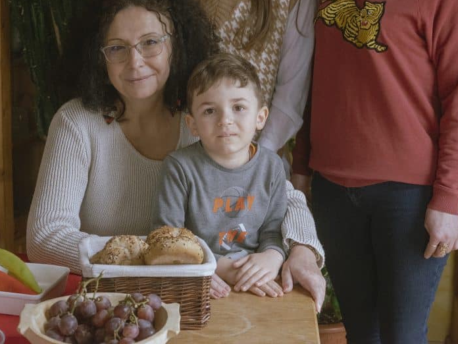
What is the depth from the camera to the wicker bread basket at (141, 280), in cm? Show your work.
Edge pixels: (81, 268), (214, 270)
Actual size across the line of sight ≈ 21.3 cm
Apparent size = sqrt((214 - 81)^2 + (270 - 268)^2) = 133 px
Focal length ≈ 710 px
Depth = focal length * actual size / apparent size = 710 * 21.3 / 133 = 113.7 cm
